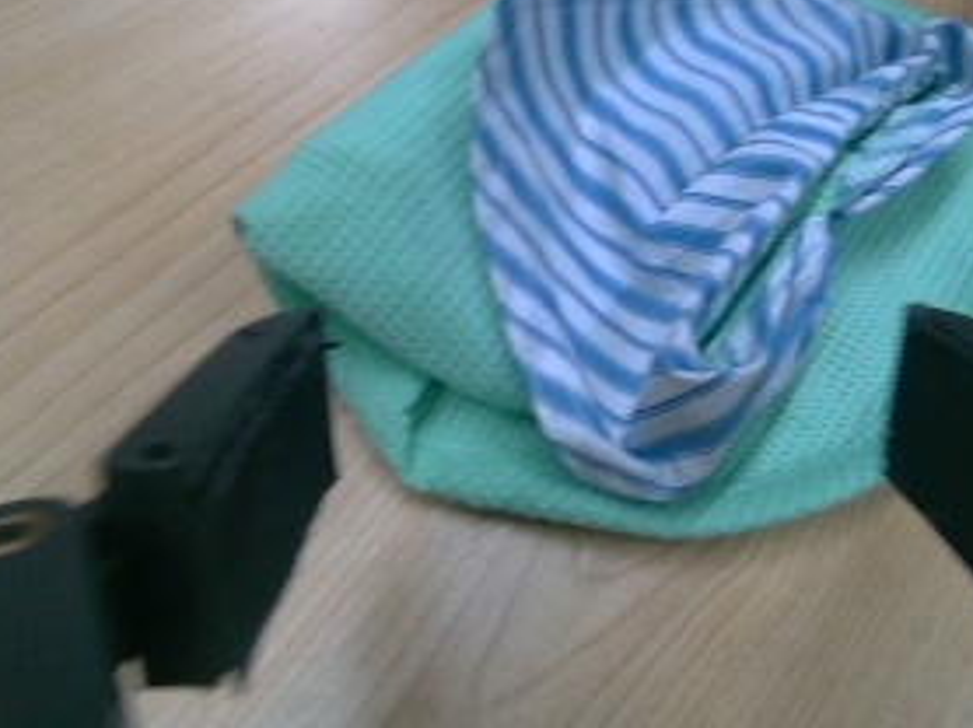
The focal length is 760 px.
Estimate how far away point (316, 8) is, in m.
0.21
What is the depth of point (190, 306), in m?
0.16
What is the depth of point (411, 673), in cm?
12.5
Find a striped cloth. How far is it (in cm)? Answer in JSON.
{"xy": [715, 106], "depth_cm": 16.0}
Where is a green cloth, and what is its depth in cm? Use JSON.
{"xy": [355, 229], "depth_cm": 13.4}
